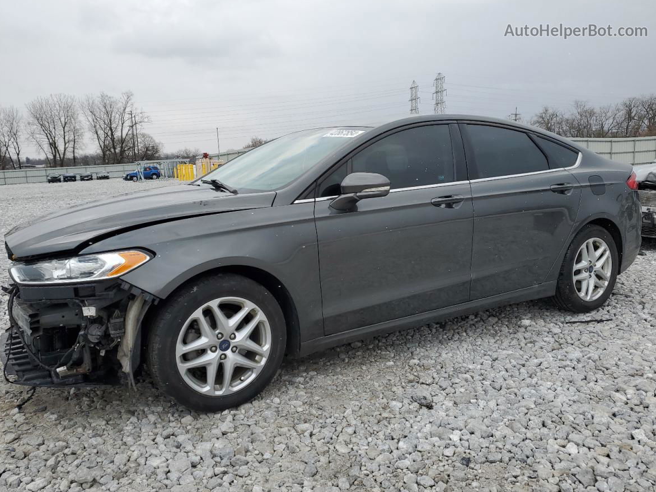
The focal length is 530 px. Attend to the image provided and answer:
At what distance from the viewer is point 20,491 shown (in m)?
2.29

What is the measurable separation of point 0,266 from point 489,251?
658cm

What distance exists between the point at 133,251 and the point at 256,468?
1.20m

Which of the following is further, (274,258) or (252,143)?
(252,143)

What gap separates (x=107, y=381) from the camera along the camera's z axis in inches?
107

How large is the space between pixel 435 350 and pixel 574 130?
54893mm

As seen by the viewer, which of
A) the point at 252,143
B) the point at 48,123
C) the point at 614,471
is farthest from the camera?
the point at 48,123

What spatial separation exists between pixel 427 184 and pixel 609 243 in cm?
194

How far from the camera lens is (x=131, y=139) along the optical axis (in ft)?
263

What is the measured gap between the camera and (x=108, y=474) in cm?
240

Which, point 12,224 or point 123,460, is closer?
point 123,460

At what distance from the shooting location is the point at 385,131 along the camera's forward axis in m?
3.44

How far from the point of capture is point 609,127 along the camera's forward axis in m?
51.3

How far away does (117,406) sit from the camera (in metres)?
3.02

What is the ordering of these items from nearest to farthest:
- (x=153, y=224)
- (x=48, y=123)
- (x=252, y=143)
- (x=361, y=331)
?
(x=153, y=224) → (x=361, y=331) → (x=252, y=143) → (x=48, y=123)

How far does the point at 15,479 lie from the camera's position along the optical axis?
237 centimetres

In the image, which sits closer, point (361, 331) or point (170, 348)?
point (170, 348)

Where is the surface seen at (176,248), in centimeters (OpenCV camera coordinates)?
(-77, 1, 268)

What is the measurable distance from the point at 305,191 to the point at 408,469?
1588mm

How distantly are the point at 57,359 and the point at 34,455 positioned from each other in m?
0.46

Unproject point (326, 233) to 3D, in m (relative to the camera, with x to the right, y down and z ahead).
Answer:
(-0.01, -0.07, 3.07)

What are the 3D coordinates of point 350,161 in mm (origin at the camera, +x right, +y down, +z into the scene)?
(139, -518, 3245)

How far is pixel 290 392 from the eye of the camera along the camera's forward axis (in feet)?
10.3
